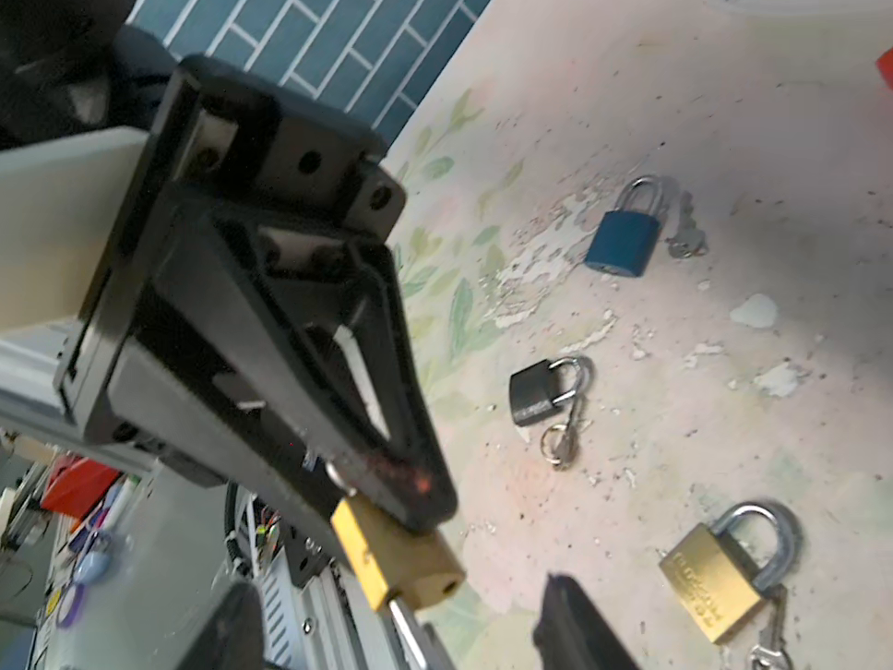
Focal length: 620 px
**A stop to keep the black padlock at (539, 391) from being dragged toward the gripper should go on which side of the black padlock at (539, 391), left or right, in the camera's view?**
left

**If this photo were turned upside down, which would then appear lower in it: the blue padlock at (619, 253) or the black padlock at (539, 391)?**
the blue padlock

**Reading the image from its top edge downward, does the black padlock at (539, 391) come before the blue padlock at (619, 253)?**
no

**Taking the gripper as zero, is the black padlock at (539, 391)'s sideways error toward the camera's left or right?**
right

